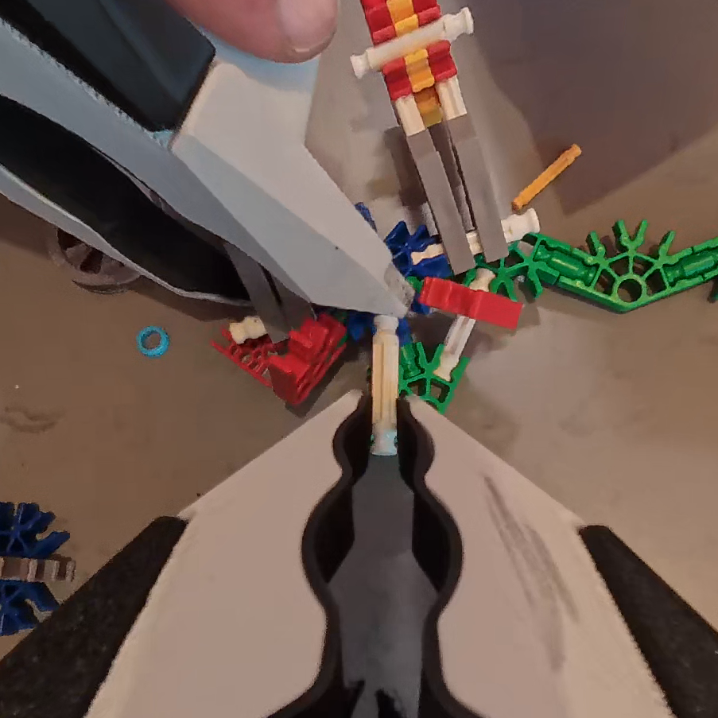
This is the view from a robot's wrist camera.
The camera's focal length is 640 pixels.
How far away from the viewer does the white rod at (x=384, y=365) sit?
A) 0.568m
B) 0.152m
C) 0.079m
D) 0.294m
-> B
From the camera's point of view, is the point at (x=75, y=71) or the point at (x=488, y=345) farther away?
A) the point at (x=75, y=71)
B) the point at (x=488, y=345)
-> B
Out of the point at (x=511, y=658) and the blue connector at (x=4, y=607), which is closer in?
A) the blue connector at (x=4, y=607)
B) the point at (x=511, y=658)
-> B
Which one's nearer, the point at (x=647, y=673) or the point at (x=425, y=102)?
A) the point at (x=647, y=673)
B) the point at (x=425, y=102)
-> A
